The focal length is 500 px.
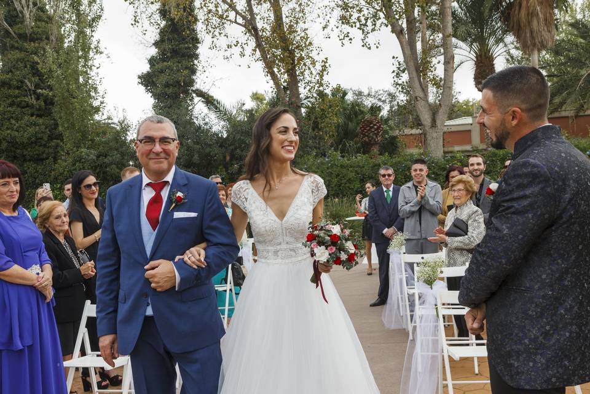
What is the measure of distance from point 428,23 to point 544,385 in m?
19.0

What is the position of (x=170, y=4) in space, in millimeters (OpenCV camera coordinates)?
(-4656, -7185, 18625)

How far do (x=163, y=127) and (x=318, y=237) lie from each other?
122 cm

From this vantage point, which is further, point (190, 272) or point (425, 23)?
point (425, 23)

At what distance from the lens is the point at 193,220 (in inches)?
112

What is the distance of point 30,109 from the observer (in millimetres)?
26828

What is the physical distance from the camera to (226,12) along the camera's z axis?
19031 millimetres

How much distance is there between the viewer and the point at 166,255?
9.12 ft

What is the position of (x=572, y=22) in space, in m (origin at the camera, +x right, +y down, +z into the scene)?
(17.07, -10.72, 30.62)

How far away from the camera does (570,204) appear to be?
2020mm

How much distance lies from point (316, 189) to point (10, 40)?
29.6m

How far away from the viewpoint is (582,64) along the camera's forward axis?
94.4 ft

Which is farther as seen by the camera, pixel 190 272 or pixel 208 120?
pixel 208 120

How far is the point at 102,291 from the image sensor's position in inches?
114

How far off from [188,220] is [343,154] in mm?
19410

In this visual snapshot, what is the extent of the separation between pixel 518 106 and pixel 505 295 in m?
0.84

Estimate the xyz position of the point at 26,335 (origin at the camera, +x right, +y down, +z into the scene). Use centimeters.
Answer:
(-207, 107, 385)

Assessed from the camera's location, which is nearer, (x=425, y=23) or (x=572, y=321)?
(x=572, y=321)

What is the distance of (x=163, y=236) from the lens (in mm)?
2785

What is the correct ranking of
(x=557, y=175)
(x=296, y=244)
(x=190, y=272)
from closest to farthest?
1. (x=557, y=175)
2. (x=190, y=272)
3. (x=296, y=244)

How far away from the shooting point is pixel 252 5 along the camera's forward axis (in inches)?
760

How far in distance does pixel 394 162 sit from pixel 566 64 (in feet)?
62.1

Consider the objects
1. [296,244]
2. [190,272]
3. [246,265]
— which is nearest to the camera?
[190,272]
